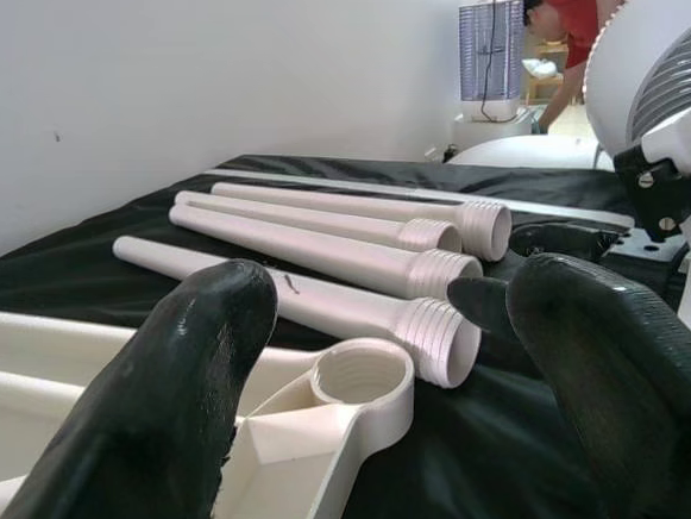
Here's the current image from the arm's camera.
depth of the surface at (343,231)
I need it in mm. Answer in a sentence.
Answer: The z-distance from the camera to the surface at (343,231) is 431 mm.
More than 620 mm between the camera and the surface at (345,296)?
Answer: no
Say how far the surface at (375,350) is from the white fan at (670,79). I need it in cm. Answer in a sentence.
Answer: From the surface at (375,350) to the white fan at (670,79) it is 28.4 cm.
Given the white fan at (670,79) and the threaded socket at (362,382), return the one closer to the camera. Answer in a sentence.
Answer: Of the two, the white fan at (670,79) and the threaded socket at (362,382), the one nearest the camera is the threaded socket.
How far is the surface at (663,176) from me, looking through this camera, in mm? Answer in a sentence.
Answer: The surface at (663,176) has a depth from the camera of 256 mm.
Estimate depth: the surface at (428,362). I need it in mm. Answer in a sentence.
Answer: Along the camera's viewing axis, the surface at (428,362) is 270 mm out.
